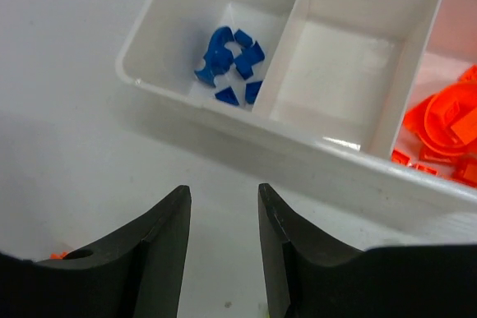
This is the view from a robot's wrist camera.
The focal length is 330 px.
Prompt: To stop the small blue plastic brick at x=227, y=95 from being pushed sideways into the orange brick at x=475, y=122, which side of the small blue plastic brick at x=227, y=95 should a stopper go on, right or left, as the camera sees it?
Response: right

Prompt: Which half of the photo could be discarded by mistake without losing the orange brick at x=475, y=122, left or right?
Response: left

